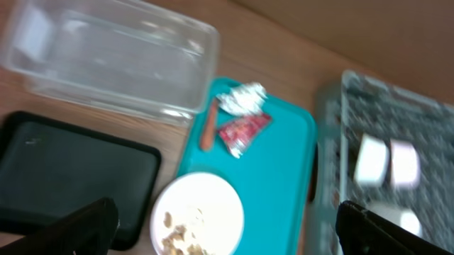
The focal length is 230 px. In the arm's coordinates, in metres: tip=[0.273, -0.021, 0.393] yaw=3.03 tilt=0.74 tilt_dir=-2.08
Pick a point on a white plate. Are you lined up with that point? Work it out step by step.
White plate: at (201, 191)
Spot straight below the gripper: (160, 184)
Gap right in the image: about 0.080 m
Gap up in the image: about -0.015 m
Image right, in the arm's axes = (cos(yaw), sin(yaw)) = (cos(3.03), sin(3.03)) = (-0.994, 0.111)
Image up, in the arm's axes = (-sin(yaw), cos(yaw)) = (-0.111, -0.994)
Move = gap right * image right + gap up * image up = 0.080 * (-0.994, 0.111) + (-0.015) * (-0.111, -0.994) = (-0.078, 0.024) m
Goal = tip + move = (0.273, -0.021) + (-0.078, 0.024) = (0.195, 0.003) m
Length of the move = sqrt((-0.078)^2 + 0.024^2) = 0.082 m
Lined up (within 0.02 m)? 0.082 >= 0.02, so no
